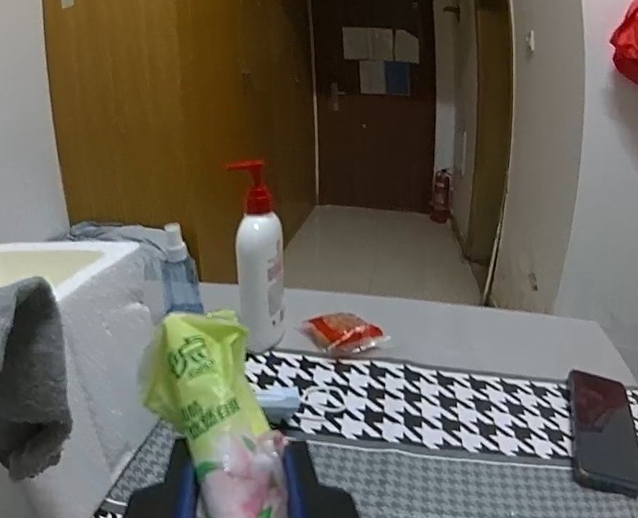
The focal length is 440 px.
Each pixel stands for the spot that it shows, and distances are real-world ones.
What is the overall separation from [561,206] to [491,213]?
146.8 centimetres

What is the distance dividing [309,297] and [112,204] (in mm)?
1294

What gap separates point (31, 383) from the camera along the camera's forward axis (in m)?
0.15

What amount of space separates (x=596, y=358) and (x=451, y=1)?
3704mm

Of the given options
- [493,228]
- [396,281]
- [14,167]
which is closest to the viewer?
[14,167]

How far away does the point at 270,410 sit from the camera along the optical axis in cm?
33.8

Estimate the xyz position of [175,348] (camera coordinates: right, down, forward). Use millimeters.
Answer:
(-38, 24, 112)

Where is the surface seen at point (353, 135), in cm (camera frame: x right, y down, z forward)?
(32.9, -111.1, 385.1)

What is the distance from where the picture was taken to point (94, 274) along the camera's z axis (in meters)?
0.26

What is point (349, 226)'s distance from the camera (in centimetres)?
351.2

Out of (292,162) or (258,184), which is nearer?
(258,184)

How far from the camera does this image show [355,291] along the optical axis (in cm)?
239.7

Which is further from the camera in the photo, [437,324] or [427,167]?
[427,167]

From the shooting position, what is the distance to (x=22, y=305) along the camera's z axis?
5.69 inches

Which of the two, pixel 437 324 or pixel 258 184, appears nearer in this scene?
pixel 258 184

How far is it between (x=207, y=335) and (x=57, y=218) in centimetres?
178.1

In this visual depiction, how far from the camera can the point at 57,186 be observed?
1.55 meters

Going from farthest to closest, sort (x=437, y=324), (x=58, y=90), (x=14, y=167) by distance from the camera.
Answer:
(x=58, y=90), (x=14, y=167), (x=437, y=324)

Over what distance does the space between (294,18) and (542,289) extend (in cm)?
260.4

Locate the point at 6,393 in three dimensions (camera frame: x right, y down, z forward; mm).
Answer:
(-130, 52, 143)

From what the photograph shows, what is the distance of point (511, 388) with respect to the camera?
418 millimetres

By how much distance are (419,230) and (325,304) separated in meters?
3.04

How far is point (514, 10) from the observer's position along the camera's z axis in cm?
164.8
